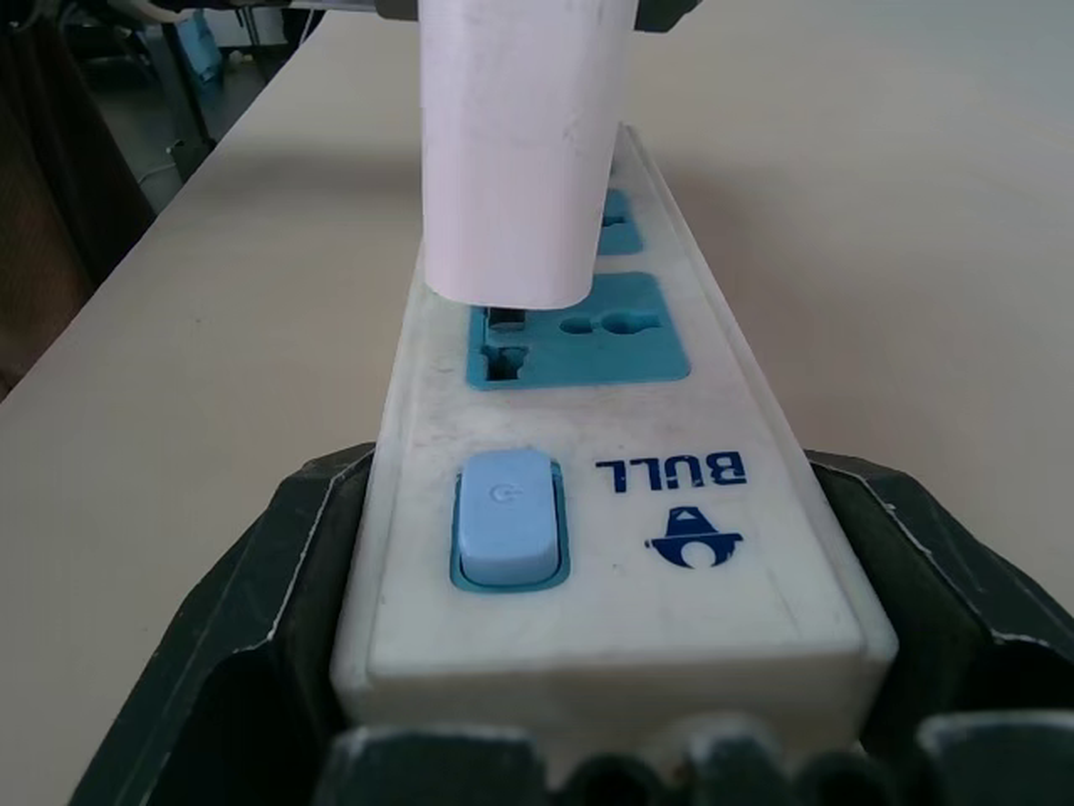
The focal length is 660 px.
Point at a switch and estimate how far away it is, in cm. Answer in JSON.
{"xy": [502, 512], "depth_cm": 7.2}
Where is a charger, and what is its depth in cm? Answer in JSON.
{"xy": [522, 141], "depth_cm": 7.4}
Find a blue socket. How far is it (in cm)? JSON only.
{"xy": [578, 338], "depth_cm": 10.1}
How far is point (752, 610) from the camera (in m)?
0.066
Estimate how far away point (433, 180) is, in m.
0.081
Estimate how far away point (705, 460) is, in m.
0.080
